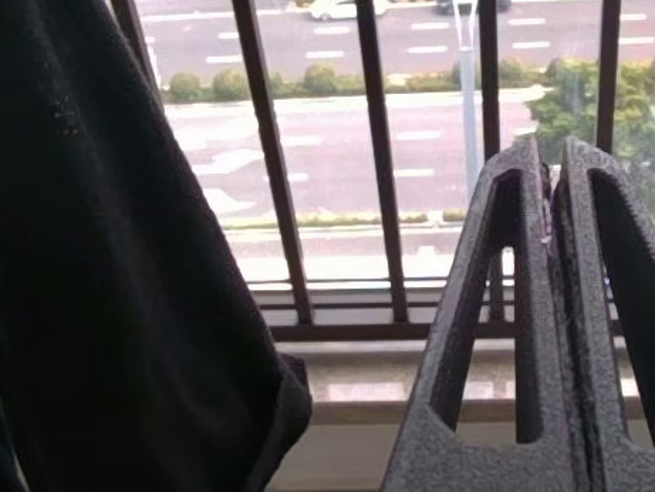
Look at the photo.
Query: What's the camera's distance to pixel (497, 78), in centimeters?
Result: Around 98.0 cm.
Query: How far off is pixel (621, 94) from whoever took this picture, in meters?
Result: 0.986 m, roughly.
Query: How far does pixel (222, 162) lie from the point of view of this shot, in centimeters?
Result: Somewhere near 113.1 cm.
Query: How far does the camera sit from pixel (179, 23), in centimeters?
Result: The depth is 100.4 cm.
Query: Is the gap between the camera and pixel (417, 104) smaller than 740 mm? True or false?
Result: false
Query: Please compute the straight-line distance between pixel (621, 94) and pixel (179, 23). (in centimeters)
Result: I get 48.2 cm.
